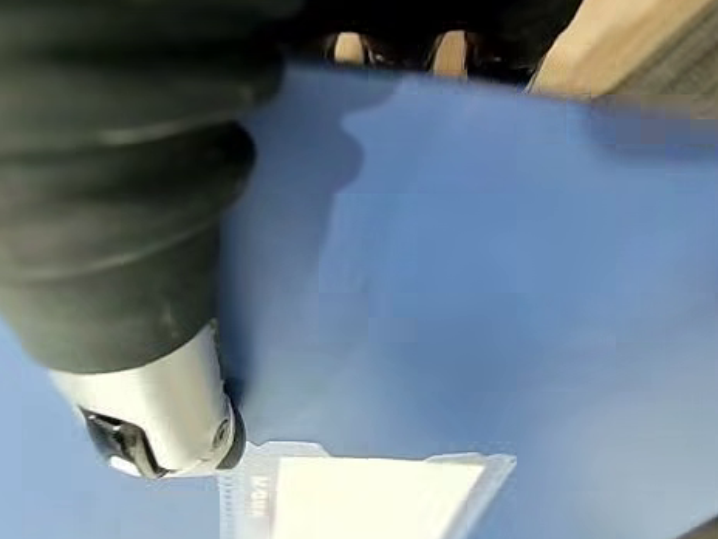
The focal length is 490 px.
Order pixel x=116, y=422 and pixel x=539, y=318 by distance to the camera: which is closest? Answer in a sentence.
It looks like pixel x=116, y=422 is nearer.

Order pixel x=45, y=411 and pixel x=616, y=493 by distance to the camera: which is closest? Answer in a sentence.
It looks like pixel x=45, y=411 is nearer.

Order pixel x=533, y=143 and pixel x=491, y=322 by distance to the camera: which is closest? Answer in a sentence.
It looks like pixel x=533, y=143 is nearer.

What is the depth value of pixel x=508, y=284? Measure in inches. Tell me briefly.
4.1 in from the camera.

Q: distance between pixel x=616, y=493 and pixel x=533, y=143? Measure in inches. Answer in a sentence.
That's roughly 5.4 in.

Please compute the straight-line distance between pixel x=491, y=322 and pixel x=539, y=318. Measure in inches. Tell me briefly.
Looks like 0.4 in.

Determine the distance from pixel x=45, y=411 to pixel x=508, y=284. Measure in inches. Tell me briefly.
approx 4.2 in

